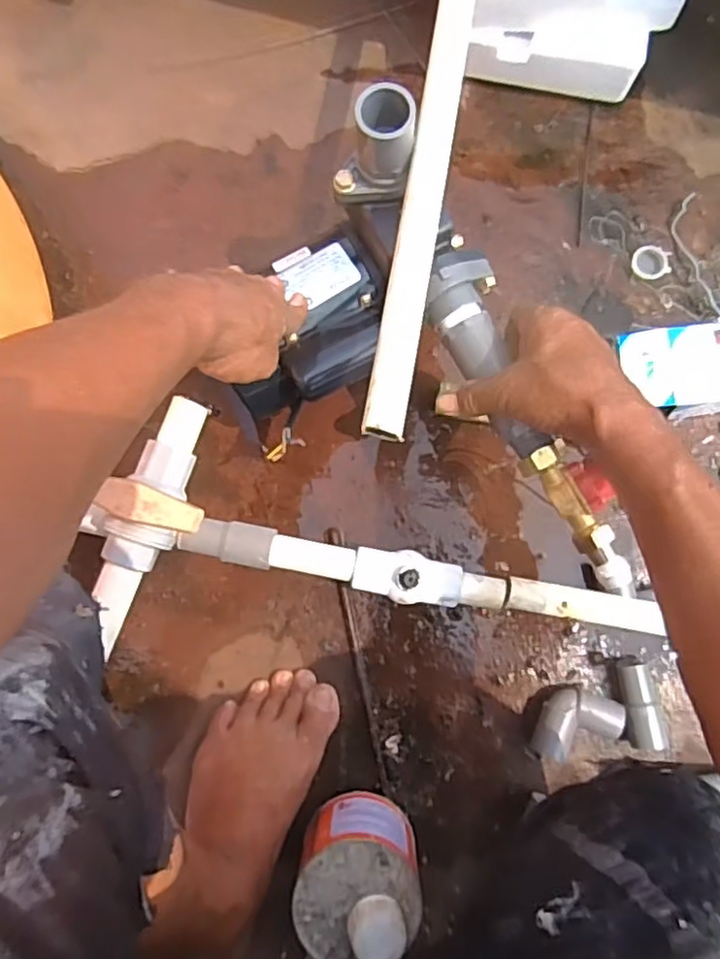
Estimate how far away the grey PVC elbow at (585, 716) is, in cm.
61.0
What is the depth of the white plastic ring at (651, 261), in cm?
69.4
